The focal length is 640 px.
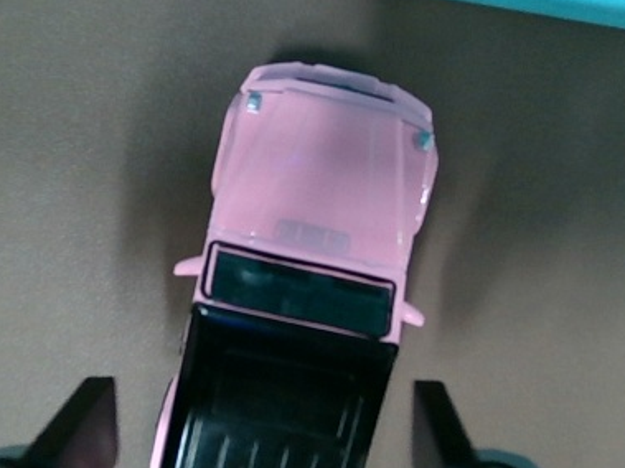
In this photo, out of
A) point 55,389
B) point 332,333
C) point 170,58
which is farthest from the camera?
point 55,389

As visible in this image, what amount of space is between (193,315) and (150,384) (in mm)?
58

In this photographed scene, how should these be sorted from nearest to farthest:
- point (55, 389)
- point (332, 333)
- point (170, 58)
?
point (332, 333) → point (170, 58) → point (55, 389)

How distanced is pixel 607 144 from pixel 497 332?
0.06 metres

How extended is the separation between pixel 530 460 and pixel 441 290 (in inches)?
2.26

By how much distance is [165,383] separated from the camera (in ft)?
0.58

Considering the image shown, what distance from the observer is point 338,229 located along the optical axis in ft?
0.44

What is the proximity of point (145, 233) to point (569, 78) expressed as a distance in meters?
0.12

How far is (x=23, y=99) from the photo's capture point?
0.515ft

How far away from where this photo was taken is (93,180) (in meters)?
0.16

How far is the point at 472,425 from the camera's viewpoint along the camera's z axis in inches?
7.17

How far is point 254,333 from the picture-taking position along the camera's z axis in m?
0.13

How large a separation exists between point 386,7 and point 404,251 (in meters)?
0.06

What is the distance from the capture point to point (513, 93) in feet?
0.52

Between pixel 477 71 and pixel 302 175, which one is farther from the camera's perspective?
pixel 477 71

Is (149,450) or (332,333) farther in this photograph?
(149,450)

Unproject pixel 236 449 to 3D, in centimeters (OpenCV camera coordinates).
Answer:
(-1.5, 4.3, 13.1)

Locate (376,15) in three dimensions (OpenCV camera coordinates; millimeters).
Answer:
(16, -54, 152)

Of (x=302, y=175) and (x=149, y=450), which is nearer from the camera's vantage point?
(x=302, y=175)

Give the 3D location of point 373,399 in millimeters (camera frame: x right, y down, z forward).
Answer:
(12, 33, 131)

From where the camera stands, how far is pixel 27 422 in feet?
0.60

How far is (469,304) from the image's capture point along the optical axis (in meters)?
0.17

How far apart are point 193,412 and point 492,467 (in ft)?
0.19
